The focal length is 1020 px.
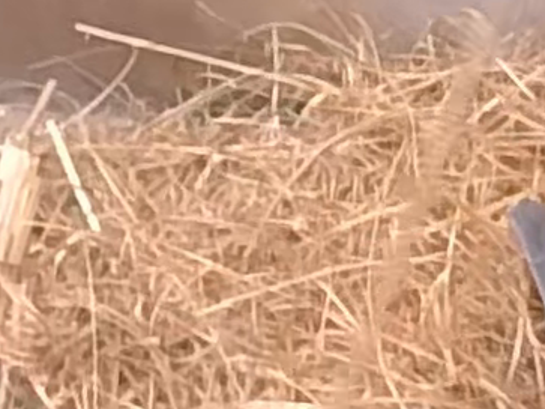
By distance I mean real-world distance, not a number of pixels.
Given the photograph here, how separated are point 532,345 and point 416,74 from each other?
0.309 metres

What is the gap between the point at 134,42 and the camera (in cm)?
102.0

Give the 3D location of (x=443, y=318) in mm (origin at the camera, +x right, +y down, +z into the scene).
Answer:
(136, 90, 810)

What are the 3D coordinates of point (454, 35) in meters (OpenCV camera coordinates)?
(0.179, -0.166, 1.010)

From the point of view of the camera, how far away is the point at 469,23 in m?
0.999

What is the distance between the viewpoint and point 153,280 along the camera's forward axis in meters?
0.904

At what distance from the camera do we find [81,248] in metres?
0.960

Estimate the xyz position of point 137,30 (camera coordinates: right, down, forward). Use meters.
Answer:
(-0.143, -0.183, 1.074)

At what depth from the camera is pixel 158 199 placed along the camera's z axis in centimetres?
100.7

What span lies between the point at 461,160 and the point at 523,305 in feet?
0.517

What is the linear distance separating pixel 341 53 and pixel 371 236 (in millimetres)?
230

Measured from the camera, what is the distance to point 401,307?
2.764 feet

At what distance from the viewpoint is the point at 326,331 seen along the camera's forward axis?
83.9cm

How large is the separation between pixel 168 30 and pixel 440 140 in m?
0.313

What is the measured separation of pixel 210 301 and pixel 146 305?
61 mm

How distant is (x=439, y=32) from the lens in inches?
40.02

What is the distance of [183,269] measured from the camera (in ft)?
2.976
